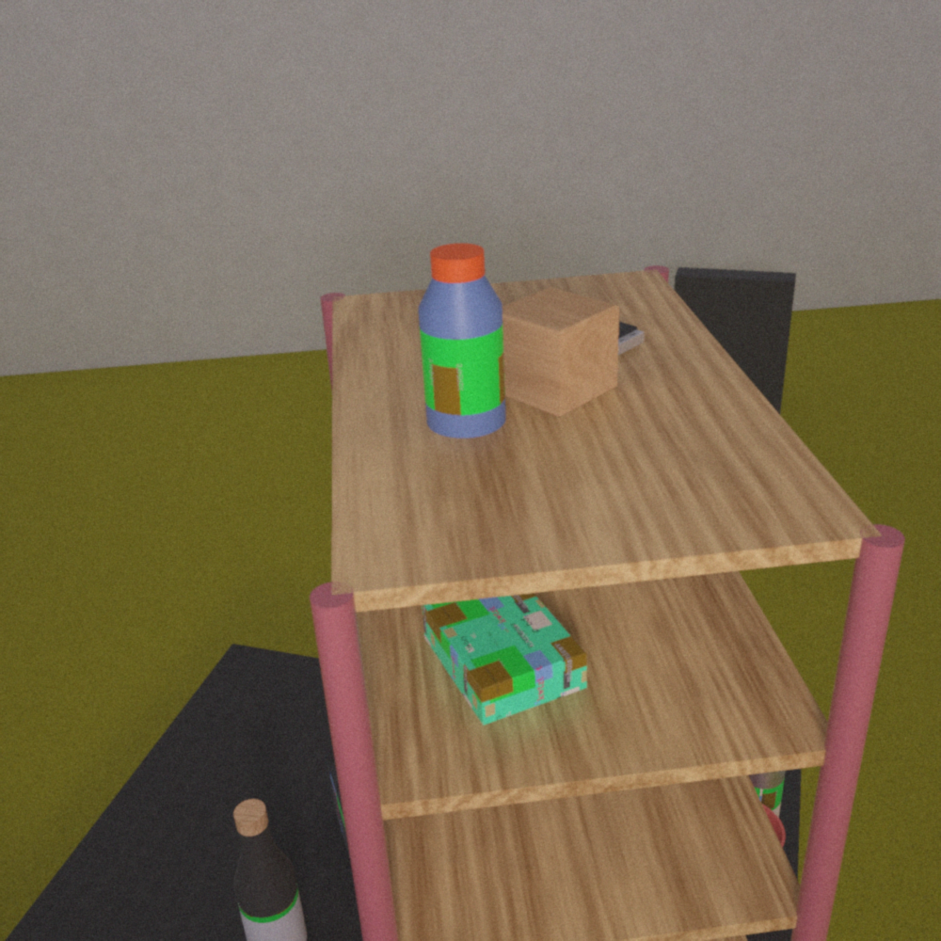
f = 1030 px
From the camera's point of view, which is nearer: the cube at (559, 350) or the point at (325, 489)?
=> The cube at (559, 350)
I'd like to know which is nearer the camera: the point at (276, 514) or the box at (504, 653).
=> The box at (504, 653)
In terms of distance to the camera, which is greater: the bottle at (462, 345) or the point at (81, 341)?
=> The point at (81, 341)
For this photo, is the point at (471, 495) or the point at (193, 584) closer to the camera?
=> The point at (471, 495)
dist the cube at (559, 350) to the box at (504, 653) in feet?
=> ~0.6 ft
Camera-to-point at (493, 352) range in feet?
=> ~1.9 ft
Determine the distance from the point at (81, 341) to the bottle at (462, 345). (in feet)
=> ~12.6 ft
